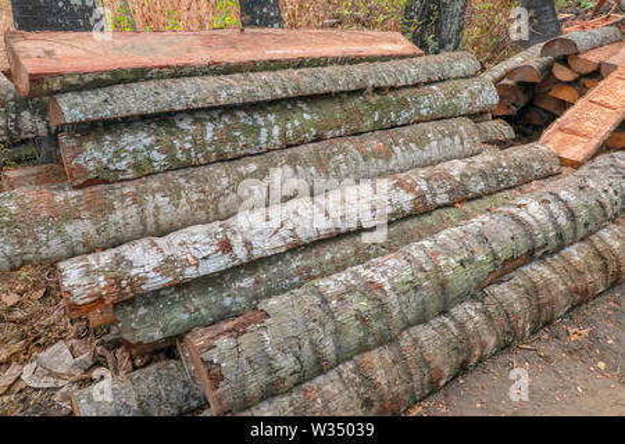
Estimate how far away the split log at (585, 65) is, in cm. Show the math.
Opposite edges: (568, 65), (600, 61)
True size ≈ 36.3 cm
Size in the image = √((600 − 568)² + (65 − 61)²) = 32 px
Focal length ≈ 420 px
Distance = focal length × true size ÷ size in the image = 420 × 36.3 ÷ 32 = 476.4 cm
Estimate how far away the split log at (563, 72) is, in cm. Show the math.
Opposite edges: (553, 63), (577, 78)
True size ≈ 34.2 cm
Size in the image = √((577 − 553)² + (78 − 63)²) = 28 px
Distance = focal length × true size ÷ size in the image = 420 × 34.2 ÷ 28 = 513.0 cm
